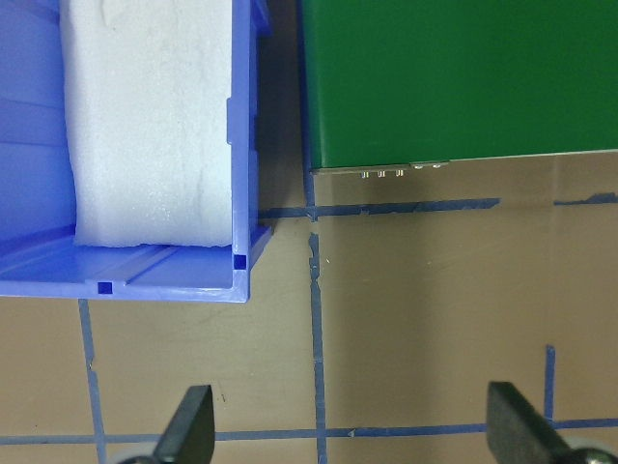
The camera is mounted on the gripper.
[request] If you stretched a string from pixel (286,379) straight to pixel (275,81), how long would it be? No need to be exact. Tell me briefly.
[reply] 0.30 metres
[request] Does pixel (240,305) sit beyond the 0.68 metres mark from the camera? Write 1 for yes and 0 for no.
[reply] 0
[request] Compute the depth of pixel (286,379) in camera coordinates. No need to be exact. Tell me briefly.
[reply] It's about 0.47 metres away.
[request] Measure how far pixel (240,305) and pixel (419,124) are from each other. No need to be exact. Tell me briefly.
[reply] 0.25 metres or so.
